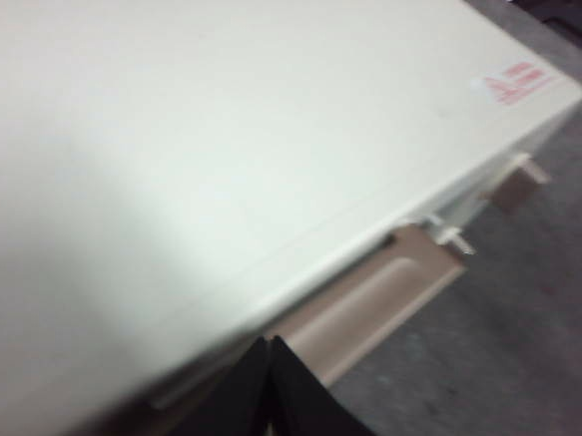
Query: Side offset from my fingertips to the handle? Give it in centimeters. A rough figure will do.
Result: right: 3 centimeters
Query: What's the camera depth reading for the handle? Give it in centimeters. A rough figure will do.
Result: about 16 centimeters
